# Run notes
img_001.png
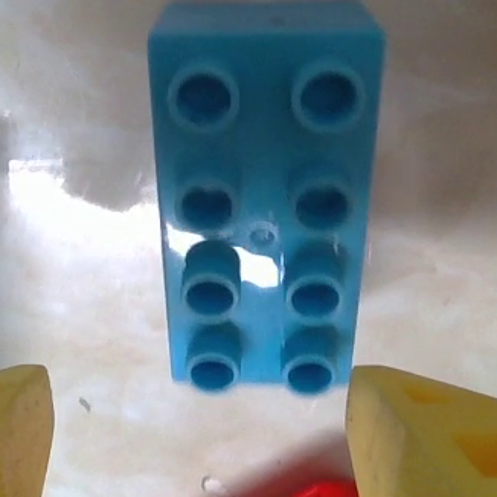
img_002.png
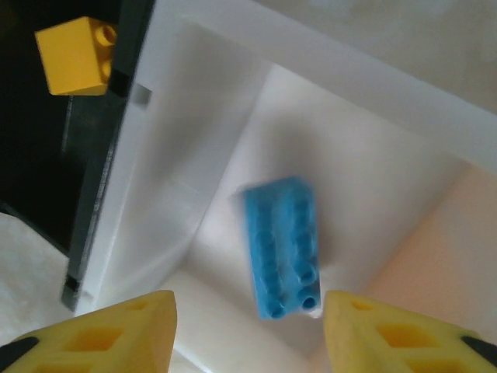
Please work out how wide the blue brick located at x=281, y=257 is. 2.9 centimeters
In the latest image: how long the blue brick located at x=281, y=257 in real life 6.0 centimeters
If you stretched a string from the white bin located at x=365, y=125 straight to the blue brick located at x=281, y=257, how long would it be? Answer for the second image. 7.1 centimeters
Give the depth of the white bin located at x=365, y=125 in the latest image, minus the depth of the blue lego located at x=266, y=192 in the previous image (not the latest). 5.0 centimeters
